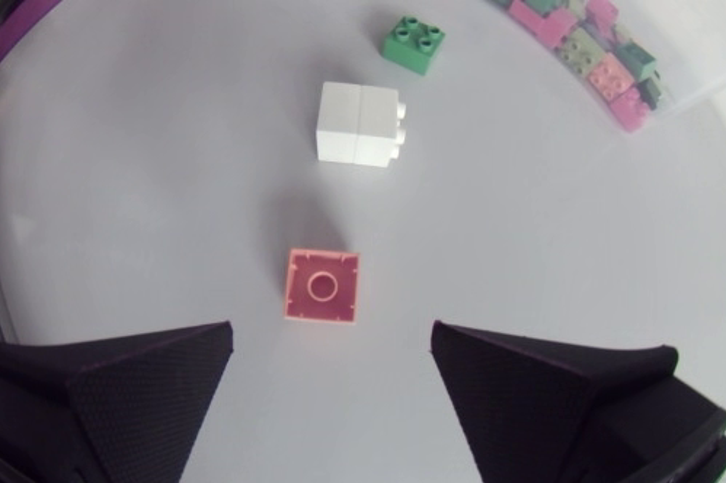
From the camera's view, to catch the white brick at pixel 360,124 before it topples sideways into the worktop at pixel 611,262, put the support on its right or left side?
Right.
Sweeping the green brick at pixel 413,41 farther from the worktop at pixel 611,262: fingers go on which side of the green brick at pixel 413,41, left or right, in the camera view?
Right.
